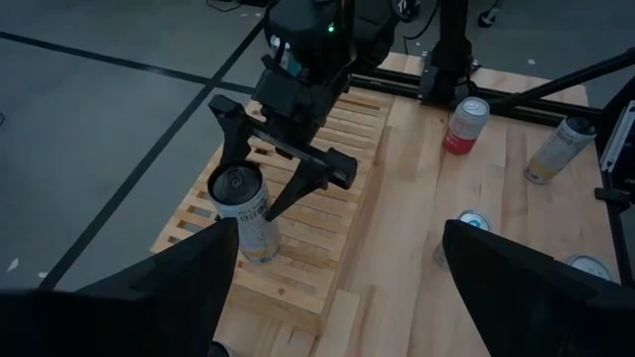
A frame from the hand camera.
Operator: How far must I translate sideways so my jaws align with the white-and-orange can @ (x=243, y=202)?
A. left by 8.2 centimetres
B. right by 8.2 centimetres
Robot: A
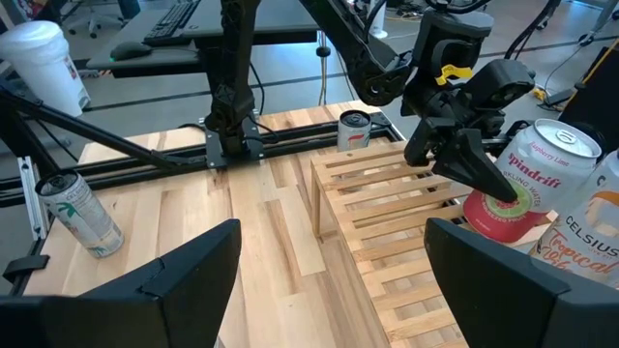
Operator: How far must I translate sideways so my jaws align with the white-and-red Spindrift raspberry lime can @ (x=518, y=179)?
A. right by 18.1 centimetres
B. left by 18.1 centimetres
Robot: A
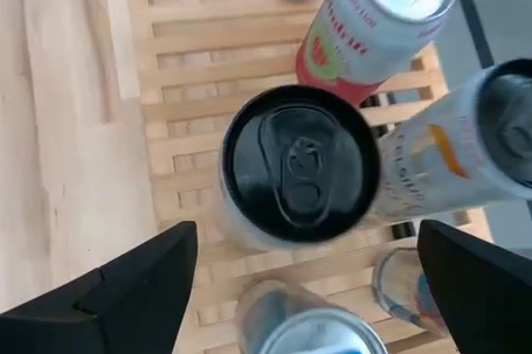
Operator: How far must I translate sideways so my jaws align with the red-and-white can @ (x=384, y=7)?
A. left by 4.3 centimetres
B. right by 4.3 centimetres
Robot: B
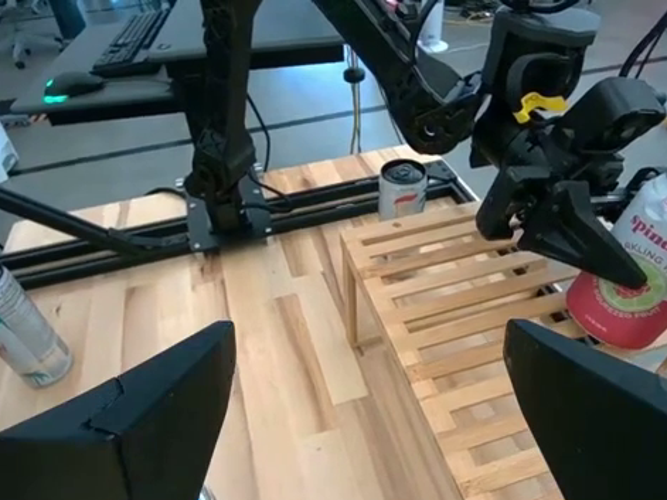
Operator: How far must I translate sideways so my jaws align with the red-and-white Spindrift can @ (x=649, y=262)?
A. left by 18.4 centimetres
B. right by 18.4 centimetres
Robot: B
